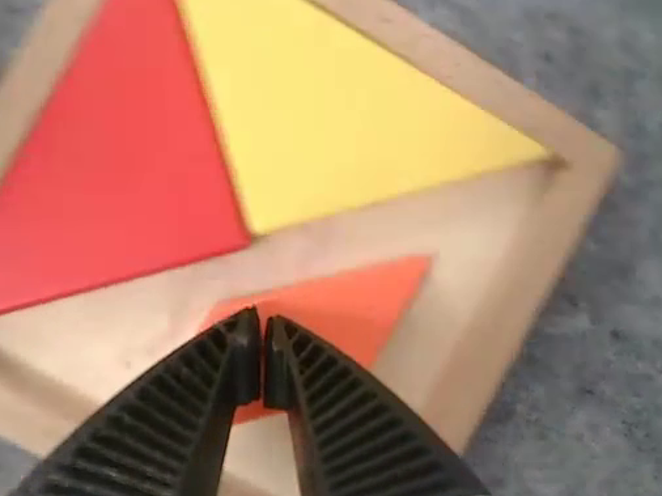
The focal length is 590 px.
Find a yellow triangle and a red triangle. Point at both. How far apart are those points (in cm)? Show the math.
Yellow triangle: at (332, 127), depth ≈ 13.3 cm
Red triangle: at (114, 193), depth ≈ 13.0 cm
Difference in the image plane ≈ 5.0 cm
Depth difference = 13.3 − 13.0 = 0.3 cm
Total distance = √(difference in the image plane² + depth difference²) = √(5.0² + 0.3²) = 5.0 cm
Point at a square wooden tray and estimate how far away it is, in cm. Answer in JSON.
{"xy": [26, 373], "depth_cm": 13.2}
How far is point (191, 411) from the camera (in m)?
0.098
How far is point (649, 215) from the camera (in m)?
0.142
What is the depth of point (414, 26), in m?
0.132
